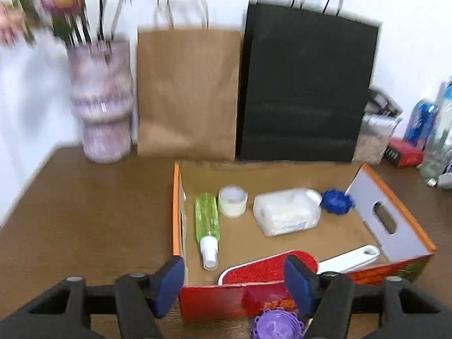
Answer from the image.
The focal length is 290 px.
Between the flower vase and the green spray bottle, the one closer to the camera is the green spray bottle.
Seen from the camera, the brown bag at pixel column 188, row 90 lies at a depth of 53.7 cm.
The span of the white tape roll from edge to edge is 4.3 cm.
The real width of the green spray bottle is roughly 3.3 cm.
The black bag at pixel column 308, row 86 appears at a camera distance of 51.3 cm.
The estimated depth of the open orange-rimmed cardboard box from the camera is 39.1 cm.
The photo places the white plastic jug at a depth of 41.3 cm.
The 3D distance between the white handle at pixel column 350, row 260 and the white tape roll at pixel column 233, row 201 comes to 19.4 cm.
